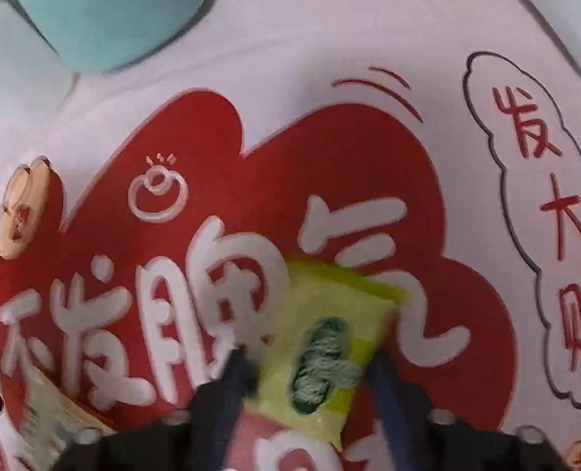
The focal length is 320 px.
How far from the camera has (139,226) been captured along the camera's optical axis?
0.469 ft

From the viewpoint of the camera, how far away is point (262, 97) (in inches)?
6.01

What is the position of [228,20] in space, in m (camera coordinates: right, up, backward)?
(-0.043, 0.148, -0.174)

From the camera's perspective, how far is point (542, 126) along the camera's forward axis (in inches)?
5.32

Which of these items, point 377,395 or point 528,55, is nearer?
point 377,395

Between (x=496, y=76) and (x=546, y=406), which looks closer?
(x=546, y=406)

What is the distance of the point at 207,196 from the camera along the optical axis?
5.60 inches

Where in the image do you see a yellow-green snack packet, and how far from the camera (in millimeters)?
(327,359), 102 millimeters

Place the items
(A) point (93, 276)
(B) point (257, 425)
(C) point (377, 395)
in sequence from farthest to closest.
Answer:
(A) point (93, 276) → (B) point (257, 425) → (C) point (377, 395)

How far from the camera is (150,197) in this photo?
14.6 centimetres

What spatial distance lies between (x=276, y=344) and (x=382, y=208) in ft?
0.238

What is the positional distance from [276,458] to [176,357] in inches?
2.52

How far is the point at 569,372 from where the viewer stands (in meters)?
0.103

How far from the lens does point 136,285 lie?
0.136 meters

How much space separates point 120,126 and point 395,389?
19.1cm

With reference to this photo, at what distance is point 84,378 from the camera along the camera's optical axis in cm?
12.8

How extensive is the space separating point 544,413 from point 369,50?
220mm

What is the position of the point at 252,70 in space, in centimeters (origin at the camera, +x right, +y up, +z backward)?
(-2.2, 9.4, -15.9)
